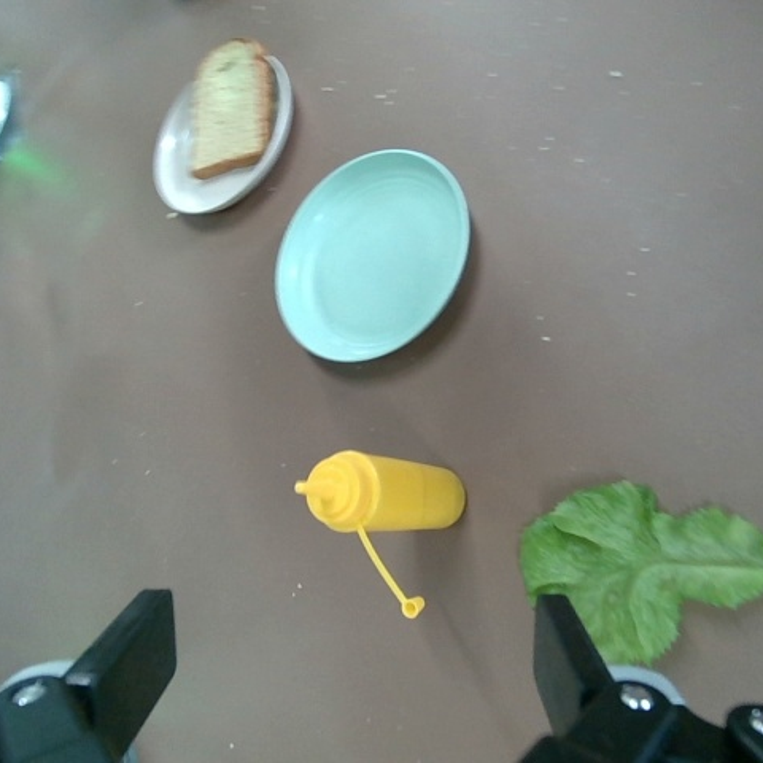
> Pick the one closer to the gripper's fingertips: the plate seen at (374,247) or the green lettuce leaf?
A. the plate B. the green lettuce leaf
B.
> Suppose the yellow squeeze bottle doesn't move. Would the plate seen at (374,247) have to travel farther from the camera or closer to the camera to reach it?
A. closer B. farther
A.
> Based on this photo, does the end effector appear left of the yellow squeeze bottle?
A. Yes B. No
B.
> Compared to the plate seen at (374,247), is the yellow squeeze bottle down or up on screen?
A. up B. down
B.
